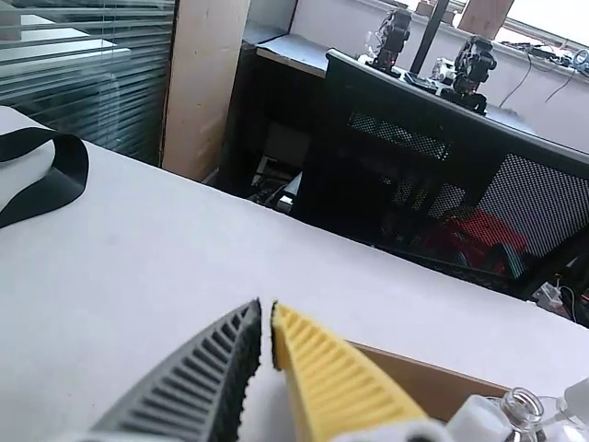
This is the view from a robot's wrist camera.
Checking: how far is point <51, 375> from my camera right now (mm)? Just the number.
270
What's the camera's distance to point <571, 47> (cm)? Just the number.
212.8
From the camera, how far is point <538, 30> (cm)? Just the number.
215.9
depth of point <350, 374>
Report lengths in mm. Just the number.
96
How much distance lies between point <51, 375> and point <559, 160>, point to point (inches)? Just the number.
28.3
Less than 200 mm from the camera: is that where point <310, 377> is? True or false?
True.
